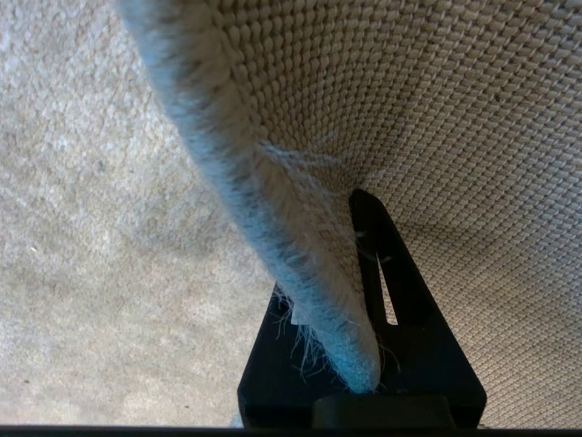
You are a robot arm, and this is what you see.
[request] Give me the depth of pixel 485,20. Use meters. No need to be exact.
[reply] 0.11
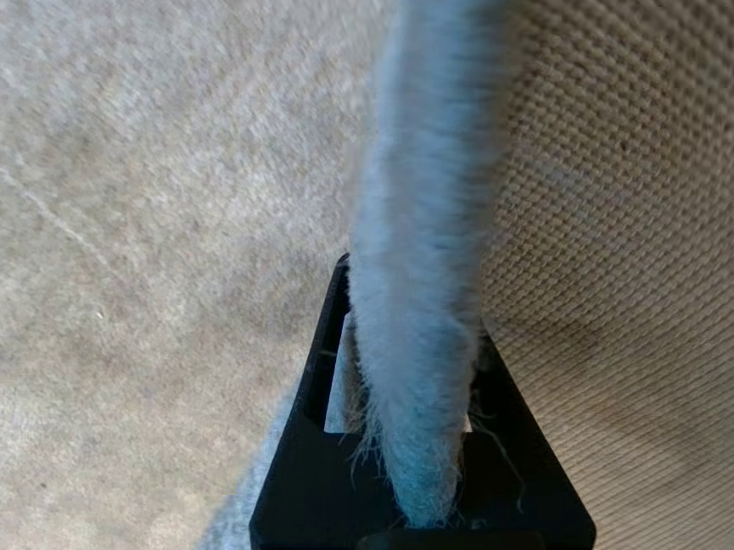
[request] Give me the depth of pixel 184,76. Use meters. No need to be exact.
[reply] 0.22
